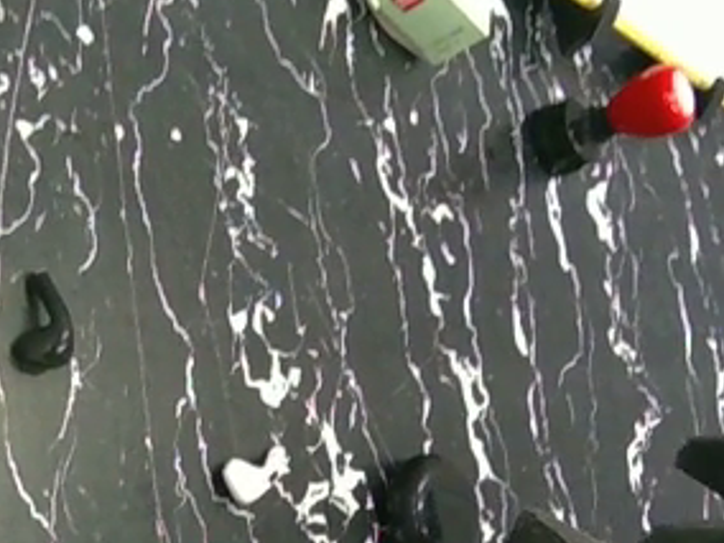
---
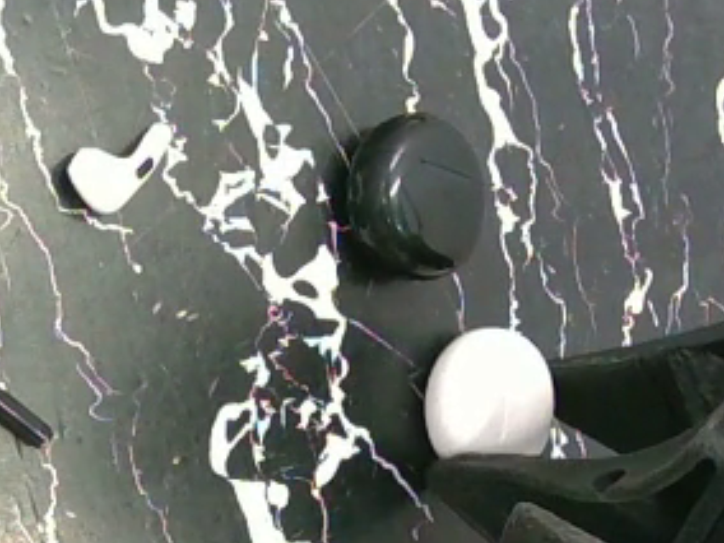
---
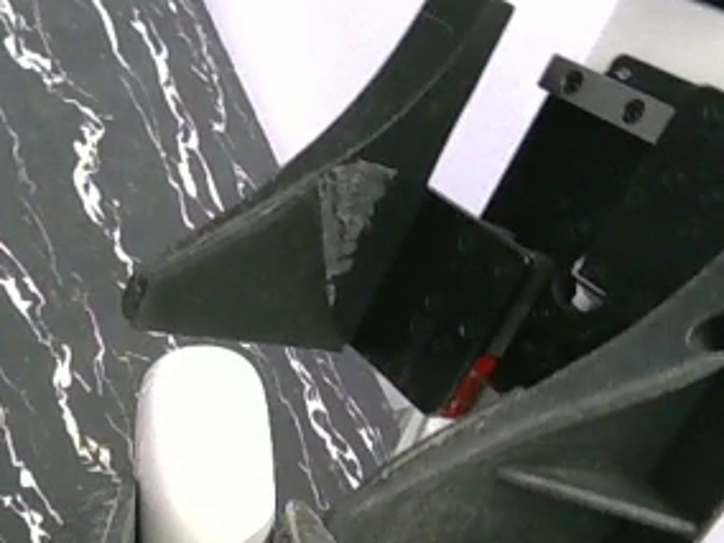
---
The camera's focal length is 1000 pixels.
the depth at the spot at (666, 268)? 23 cm
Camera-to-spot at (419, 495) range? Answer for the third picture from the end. 41 cm
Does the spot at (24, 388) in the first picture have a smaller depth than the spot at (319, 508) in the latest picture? Yes
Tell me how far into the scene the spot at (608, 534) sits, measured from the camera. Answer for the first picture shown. 55 cm
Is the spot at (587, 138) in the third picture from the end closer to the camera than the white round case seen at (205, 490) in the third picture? No
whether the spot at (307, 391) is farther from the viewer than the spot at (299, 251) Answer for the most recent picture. Yes
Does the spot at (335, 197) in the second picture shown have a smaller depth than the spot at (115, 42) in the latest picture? Yes
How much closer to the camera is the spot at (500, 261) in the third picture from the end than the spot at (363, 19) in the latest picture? 18 cm
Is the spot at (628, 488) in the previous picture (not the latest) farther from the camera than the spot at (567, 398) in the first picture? No
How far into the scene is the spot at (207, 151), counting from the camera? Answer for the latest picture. 62 cm
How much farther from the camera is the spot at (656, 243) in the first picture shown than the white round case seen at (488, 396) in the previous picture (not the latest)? 36 cm
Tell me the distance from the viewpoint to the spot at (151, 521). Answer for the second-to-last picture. 25 cm
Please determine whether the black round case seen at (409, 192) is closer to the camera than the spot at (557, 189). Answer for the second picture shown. Yes
